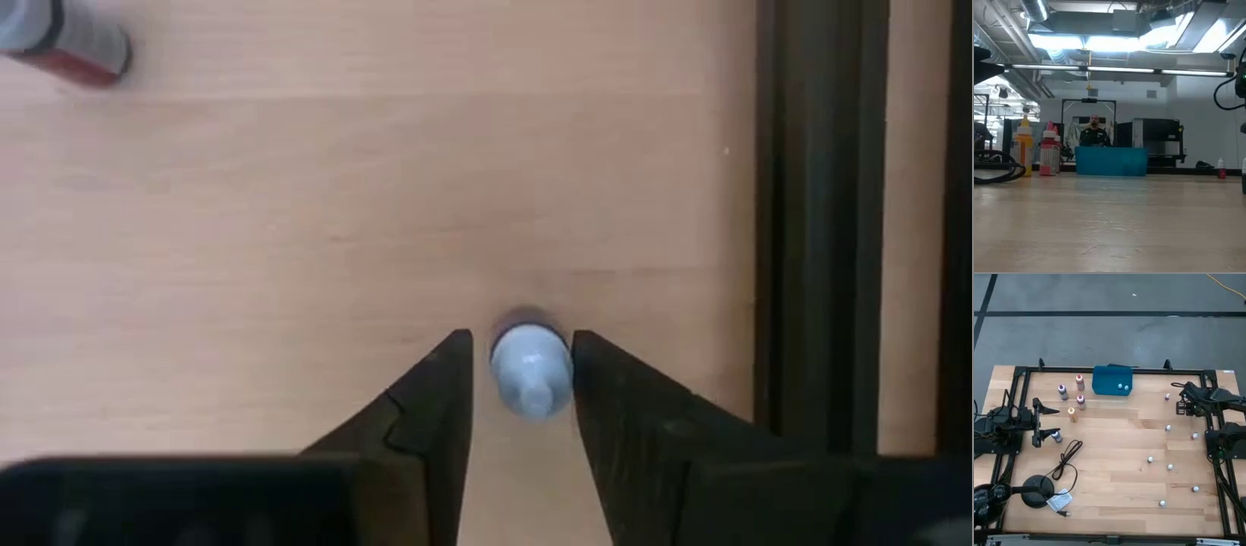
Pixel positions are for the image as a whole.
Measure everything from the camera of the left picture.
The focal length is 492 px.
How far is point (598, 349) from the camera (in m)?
0.096
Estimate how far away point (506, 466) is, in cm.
13.5
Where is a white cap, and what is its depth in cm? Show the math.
Position in the image: (531, 380)
Opposite edges: (532, 321), (532, 417)
Apparent span = 417 − 321 = 96 px
Real span ≈ 2.1 cm
Distance from the camera = focal length × real span ÷ apparent span = 492 × 2.1 ÷ 96 = 10.8 cm
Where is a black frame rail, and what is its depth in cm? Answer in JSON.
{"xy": [822, 227], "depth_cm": 11.9}
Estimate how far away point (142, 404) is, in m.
0.130
